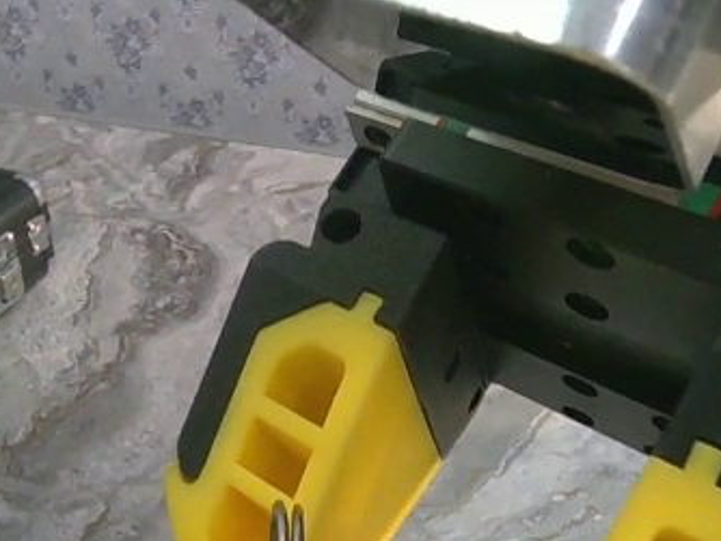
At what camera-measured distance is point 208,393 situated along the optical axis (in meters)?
0.126

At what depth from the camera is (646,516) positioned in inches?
4.01

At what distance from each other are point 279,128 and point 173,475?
0.624 m

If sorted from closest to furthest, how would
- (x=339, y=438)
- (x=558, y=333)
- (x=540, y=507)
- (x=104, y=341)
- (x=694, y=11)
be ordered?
(x=694, y=11) < (x=339, y=438) < (x=558, y=333) < (x=540, y=507) < (x=104, y=341)

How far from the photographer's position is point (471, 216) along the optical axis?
4.92 inches

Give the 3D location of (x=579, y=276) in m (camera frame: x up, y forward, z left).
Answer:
(-0.001, 0.123, -0.030)

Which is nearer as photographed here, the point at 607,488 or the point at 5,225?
the point at 607,488

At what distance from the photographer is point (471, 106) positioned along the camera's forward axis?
12.9 centimetres

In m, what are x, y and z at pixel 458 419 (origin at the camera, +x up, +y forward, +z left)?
(-0.028, 0.163, -0.018)

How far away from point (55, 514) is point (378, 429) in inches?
10.23

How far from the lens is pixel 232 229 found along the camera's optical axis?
536 millimetres

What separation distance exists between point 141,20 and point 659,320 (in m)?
0.664

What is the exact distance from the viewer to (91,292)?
46.9 centimetres

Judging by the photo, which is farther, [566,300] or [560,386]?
[560,386]

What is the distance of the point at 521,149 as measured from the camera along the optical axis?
12.8 cm

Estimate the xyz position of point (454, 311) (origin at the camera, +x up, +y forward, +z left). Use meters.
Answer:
(-0.007, 0.139, -0.015)

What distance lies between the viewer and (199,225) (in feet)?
1.767

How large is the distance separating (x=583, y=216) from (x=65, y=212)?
481 mm

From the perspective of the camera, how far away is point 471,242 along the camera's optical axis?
0.130 meters

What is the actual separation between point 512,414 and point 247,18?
16.48 inches

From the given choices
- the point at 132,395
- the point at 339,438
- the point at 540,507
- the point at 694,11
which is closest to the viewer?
the point at 694,11

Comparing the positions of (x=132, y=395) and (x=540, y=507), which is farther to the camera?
(x=132, y=395)

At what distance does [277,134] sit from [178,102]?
9.4 cm
